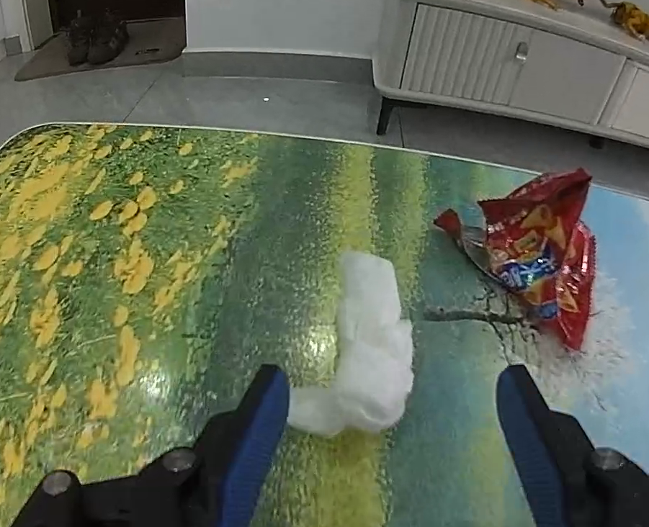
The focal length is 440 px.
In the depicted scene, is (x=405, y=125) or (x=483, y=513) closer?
(x=483, y=513)

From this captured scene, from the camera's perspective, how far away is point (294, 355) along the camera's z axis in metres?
0.186

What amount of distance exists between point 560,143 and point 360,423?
132.8 cm

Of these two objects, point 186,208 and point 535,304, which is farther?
point 186,208

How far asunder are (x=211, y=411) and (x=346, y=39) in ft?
4.232

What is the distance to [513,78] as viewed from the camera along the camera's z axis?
96.0 centimetres

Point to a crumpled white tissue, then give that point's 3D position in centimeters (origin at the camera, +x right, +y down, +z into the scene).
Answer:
(368,348), at (1.5, 3.1, 15.7)

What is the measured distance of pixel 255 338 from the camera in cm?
19.0

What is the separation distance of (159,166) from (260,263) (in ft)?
0.351

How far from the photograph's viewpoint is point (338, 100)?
4.092ft

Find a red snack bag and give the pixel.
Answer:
[534, 255]

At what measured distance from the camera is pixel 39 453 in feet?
0.479

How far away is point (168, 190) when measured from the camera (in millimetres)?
250

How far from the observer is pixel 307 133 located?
112.1 cm

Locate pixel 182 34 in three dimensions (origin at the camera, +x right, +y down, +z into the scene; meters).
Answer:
(-0.603, -0.903, 1.551)

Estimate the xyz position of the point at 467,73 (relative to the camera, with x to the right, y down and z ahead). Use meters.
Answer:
(0.337, -0.467, 0.966)

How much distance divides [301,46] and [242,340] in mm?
1272

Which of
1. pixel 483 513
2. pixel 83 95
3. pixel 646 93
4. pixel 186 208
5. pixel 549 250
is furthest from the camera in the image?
pixel 83 95

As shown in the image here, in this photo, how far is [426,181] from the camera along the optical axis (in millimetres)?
265
